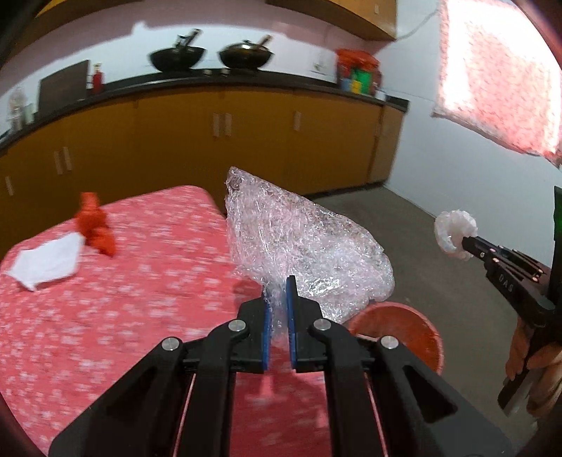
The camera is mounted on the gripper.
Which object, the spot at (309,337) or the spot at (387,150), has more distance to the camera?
The spot at (387,150) lies farther out.
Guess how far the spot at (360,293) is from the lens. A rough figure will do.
It's roughly 5 inches from the lens.
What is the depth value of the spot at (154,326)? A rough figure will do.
The spot at (154,326) sits about 7 inches away.
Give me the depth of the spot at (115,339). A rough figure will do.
It's about 6 inches away.
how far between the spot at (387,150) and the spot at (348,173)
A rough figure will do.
It's about 19 inches.
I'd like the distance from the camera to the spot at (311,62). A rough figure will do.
The camera is 55 inches from the spot at (311,62).
